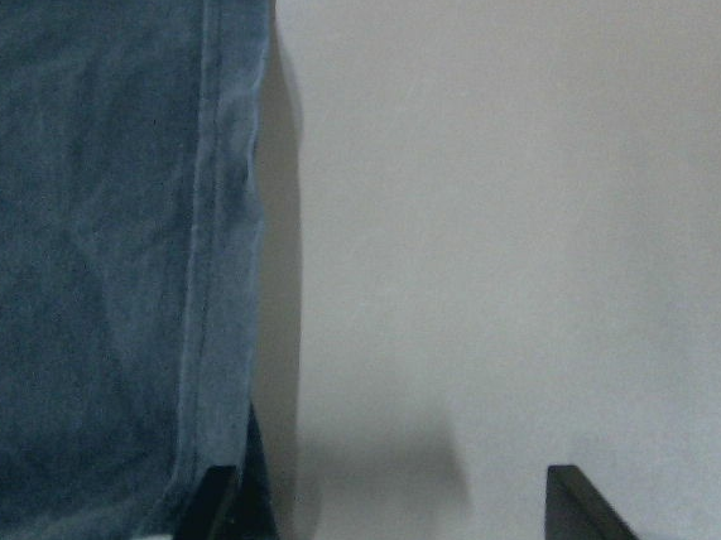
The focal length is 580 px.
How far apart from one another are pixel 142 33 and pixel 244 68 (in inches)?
1.65

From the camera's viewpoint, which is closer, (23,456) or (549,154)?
(23,456)

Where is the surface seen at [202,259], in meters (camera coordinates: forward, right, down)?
(0.181, -0.049, -0.003)

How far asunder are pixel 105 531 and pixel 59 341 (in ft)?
0.184

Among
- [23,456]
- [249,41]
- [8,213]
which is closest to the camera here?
[23,456]

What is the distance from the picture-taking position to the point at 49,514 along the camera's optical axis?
153 mm

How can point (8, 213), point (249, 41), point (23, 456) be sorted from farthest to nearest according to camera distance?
point (249, 41) → point (8, 213) → point (23, 456)

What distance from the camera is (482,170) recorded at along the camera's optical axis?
201 millimetres

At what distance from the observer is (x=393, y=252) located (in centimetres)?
18.9

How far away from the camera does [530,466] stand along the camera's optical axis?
16.5cm

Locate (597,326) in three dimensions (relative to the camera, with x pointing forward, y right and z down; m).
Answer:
(0.181, 0.073, 0.017)

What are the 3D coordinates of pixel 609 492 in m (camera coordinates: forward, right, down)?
(0.162, 0.068, 0.061)

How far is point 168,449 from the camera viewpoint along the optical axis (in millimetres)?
161

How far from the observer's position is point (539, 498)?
0.161 metres

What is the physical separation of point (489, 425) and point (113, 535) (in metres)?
0.106

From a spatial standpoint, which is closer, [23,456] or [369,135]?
[23,456]

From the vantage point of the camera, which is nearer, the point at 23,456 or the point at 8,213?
the point at 23,456

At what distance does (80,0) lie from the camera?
214mm

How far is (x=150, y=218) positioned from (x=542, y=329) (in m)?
0.128

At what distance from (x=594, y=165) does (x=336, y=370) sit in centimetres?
11.3

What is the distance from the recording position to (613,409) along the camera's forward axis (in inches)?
6.74

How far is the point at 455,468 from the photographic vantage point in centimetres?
16.4
